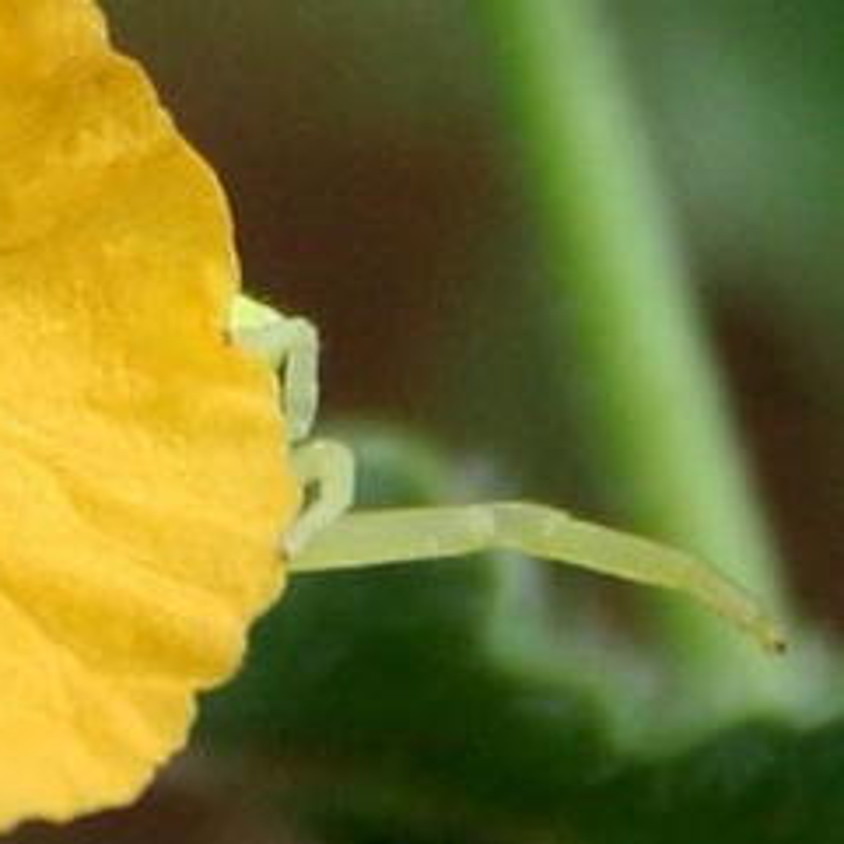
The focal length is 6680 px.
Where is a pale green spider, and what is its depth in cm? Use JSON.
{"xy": [443, 523], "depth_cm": 10.6}
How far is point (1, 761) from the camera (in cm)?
9.7
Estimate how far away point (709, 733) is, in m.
0.132
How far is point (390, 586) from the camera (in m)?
0.132
